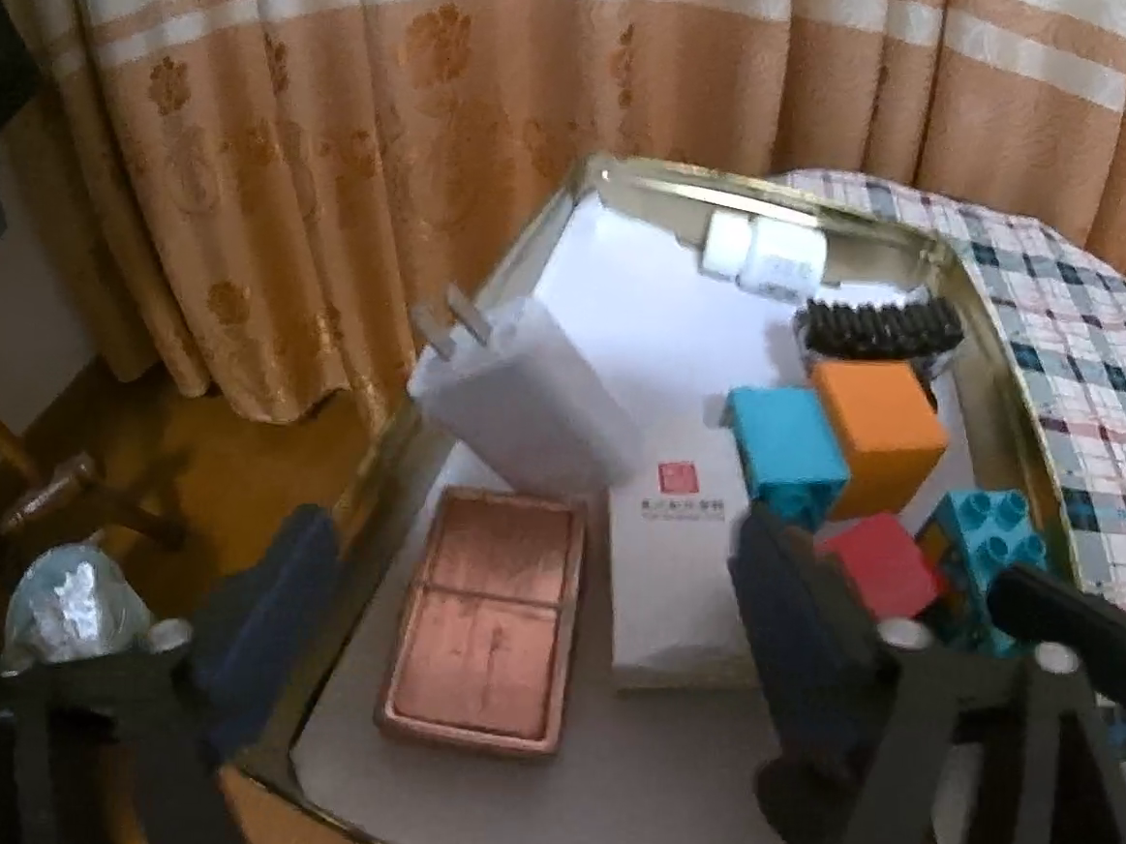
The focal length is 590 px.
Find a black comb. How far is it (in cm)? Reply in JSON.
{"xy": [880, 324], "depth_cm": 19.2}
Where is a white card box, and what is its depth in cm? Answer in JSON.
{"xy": [677, 566], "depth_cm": 13.6}
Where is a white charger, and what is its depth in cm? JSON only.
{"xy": [522, 392], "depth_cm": 13.8}
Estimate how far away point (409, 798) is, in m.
0.11
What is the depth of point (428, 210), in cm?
59.9
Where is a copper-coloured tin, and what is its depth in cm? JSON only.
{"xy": [483, 624], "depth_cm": 13.2}
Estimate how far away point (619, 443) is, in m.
0.15
